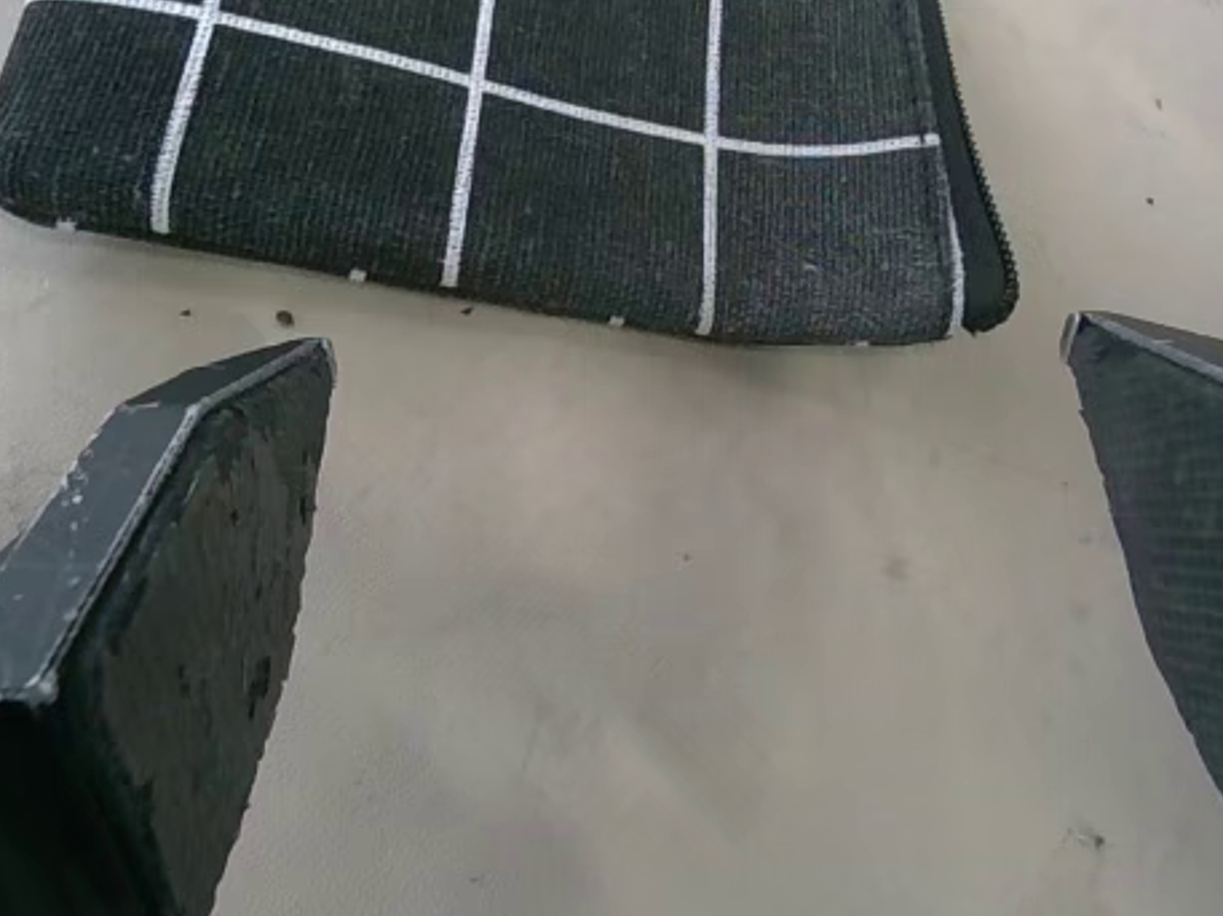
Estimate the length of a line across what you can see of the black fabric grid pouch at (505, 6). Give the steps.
Actual span ~ 13.6 cm
Edge pixels: (28, 6), (937, 6)
Span in pixels = 937 - 28 = 909 px
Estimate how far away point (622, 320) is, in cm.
13.9
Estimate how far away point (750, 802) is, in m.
0.118
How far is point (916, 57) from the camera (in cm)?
16.8
